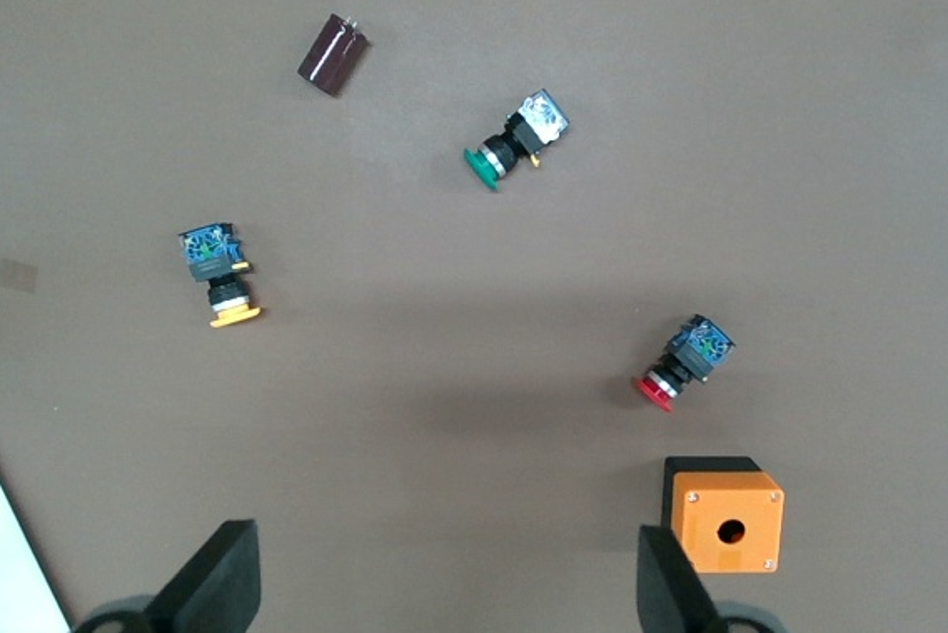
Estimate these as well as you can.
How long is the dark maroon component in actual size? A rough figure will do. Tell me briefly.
Probably 5 cm.
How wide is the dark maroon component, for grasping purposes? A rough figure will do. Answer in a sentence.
It's about 3 cm across.
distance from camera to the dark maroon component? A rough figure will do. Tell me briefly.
About 47 cm.
